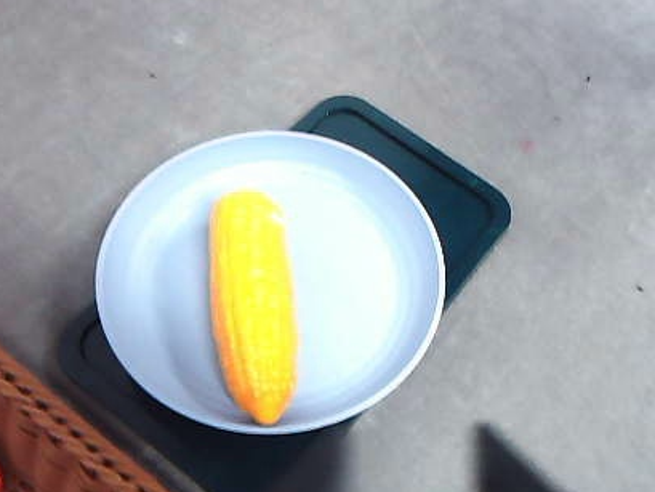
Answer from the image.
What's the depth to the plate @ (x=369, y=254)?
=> about 47.4 cm
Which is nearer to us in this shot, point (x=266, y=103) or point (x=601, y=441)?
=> point (x=601, y=441)
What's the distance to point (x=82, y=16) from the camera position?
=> about 57.8 cm
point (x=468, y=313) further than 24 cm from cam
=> yes
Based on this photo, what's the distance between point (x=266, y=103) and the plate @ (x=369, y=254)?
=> about 14.7 cm
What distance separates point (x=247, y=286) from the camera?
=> about 42.1 cm
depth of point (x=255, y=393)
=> about 39.7 cm
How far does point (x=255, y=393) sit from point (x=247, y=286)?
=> about 6.2 cm
